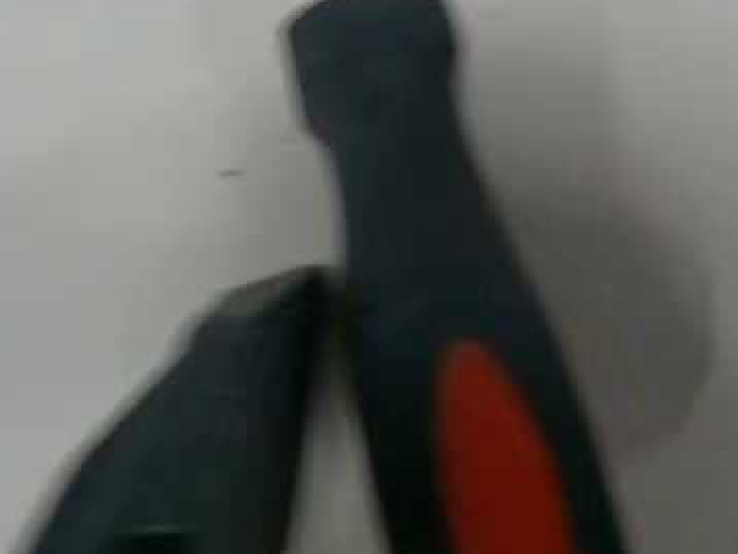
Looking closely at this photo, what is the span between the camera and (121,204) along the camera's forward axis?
0.111 metres

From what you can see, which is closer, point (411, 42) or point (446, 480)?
point (446, 480)

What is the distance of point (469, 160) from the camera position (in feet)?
0.324

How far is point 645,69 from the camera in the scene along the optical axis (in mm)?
112

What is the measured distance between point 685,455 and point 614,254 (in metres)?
0.027

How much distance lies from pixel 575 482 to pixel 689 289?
0.036 m

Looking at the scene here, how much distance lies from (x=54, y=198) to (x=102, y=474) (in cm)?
5.5

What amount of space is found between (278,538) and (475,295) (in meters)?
0.031

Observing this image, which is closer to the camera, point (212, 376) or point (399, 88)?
point (212, 376)

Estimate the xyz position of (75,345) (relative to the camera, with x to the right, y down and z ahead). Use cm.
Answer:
(-3.5, 0.8, 10.6)

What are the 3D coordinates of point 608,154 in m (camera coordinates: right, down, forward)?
(0.033, -0.017, 0.108)

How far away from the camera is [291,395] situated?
3.49 inches

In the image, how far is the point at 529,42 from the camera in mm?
113

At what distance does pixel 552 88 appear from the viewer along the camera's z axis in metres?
0.111

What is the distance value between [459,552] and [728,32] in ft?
0.275

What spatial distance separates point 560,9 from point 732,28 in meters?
0.026

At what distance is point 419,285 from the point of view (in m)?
0.088

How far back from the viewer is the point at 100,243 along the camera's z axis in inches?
4.32

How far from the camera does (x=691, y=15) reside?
114mm

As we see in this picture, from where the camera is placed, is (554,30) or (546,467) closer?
(546,467)

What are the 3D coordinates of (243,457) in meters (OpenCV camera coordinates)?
(-0.010, 0.015, 0.071)
